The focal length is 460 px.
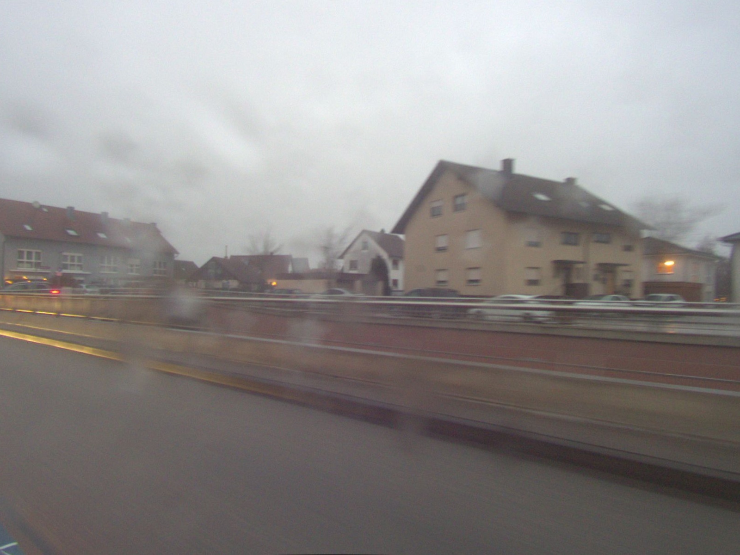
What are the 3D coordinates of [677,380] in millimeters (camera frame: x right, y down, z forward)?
(7031, 2307, 11136)

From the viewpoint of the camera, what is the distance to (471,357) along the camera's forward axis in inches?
556

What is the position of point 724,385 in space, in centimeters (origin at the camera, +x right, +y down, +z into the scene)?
(771, 228, 1066)

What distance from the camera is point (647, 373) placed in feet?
37.7

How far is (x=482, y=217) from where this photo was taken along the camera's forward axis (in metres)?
33.2

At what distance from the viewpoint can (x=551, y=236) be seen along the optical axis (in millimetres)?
33775

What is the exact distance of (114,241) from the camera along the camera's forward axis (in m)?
56.0

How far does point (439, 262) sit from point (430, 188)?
19.8 ft

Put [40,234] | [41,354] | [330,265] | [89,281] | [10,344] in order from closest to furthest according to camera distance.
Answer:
[41,354], [10,344], [330,265], [40,234], [89,281]

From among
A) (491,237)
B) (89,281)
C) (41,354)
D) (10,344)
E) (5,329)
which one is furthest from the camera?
(89,281)

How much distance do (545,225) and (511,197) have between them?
299cm

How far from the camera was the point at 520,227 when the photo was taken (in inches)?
1268

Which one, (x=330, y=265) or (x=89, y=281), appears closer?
(x=330, y=265)

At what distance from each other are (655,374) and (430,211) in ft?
92.2

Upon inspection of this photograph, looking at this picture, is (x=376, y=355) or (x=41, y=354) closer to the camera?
(x=41, y=354)

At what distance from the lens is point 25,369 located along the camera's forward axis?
7889mm

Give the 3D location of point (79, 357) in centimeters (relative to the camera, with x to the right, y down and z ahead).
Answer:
(-589, 157, 895)

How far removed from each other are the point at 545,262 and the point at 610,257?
749 centimetres

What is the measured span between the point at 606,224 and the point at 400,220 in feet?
52.7

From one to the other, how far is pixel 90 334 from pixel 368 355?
8.82 metres

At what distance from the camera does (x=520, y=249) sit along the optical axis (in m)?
32.0

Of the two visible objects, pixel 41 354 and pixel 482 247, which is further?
pixel 482 247

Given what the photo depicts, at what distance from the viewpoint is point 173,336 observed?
29.0 feet
